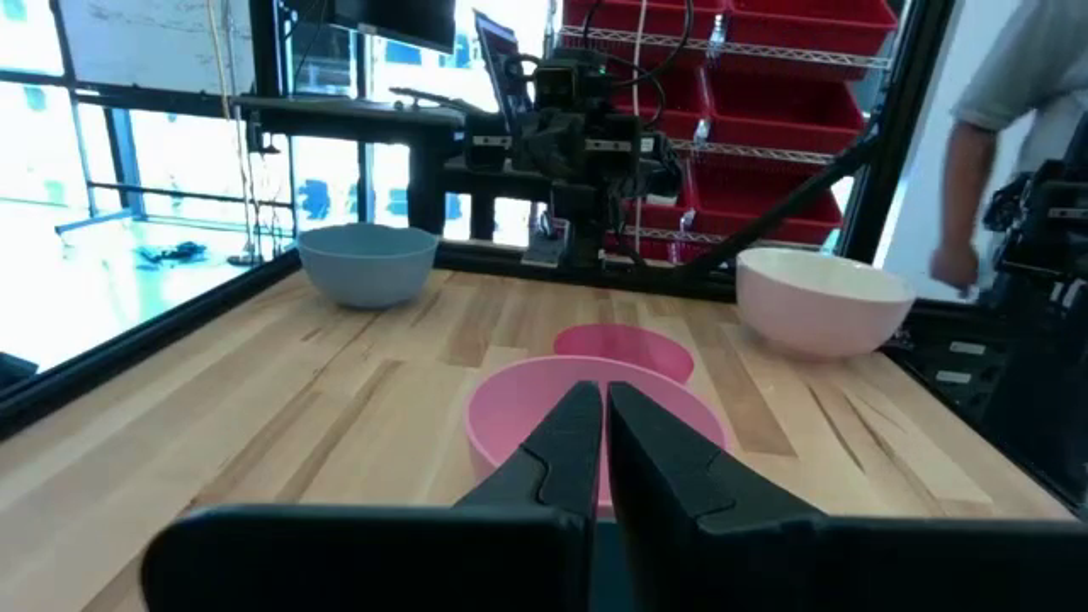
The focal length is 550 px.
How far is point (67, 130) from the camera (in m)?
2.89
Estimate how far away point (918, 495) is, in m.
0.38
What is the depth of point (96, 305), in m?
2.24
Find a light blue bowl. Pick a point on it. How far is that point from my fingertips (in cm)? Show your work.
Where the fingertips would meet: pixel (600, 407), depth ≈ 11.0 cm
Light blue bowl: pixel (368, 262), depth ≈ 55.9 cm
Forward = object depth - fingertip depth = 55.9 - 11.0 = 44.9 cm
Right of the fingertips ≈ -19.4 cm
Down from the fingertips ≈ -6.9 cm
Distance = √(forward² + right² + down²) = √(44.9² + (-19.4)² + (-6.9)²) = 49.4 cm
